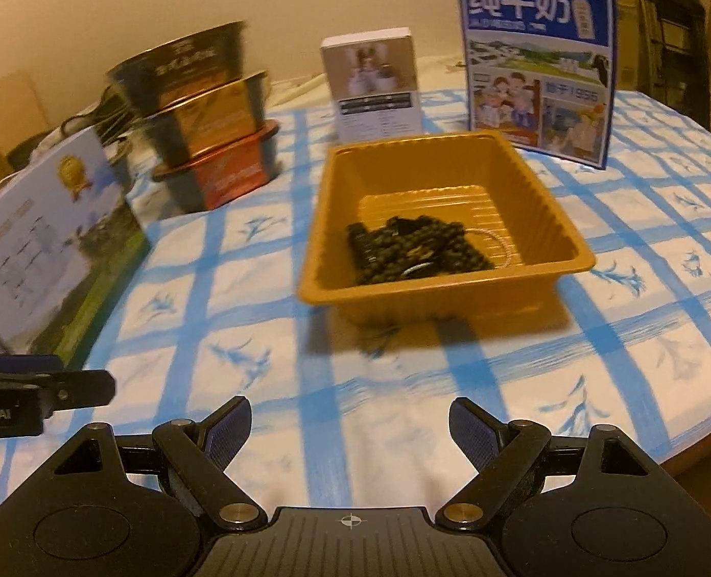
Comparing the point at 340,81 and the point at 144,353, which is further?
the point at 340,81

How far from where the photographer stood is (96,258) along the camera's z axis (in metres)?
0.377

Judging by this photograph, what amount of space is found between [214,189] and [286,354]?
325 mm

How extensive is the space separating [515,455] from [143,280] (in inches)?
18.08

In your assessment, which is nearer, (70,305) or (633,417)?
(633,417)

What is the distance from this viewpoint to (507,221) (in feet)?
1.227

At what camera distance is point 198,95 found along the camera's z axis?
17.00 inches

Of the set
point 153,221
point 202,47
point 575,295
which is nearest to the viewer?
point 575,295

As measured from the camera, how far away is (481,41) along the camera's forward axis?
447mm

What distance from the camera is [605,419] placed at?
207 mm

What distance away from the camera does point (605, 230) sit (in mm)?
352

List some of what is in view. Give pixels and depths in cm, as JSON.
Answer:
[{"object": "amber ribbed plastic tray", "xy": [551, 214], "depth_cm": 28.2}]

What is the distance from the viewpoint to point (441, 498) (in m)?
0.197

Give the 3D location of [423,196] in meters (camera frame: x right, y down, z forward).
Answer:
(0.081, -0.111, 0.449)

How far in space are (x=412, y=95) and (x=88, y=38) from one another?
4.166ft

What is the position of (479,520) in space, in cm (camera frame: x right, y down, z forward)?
(2.1, 3.8, 5.2)

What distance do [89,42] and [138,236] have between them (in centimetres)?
114.6

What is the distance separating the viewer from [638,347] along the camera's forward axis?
241 mm
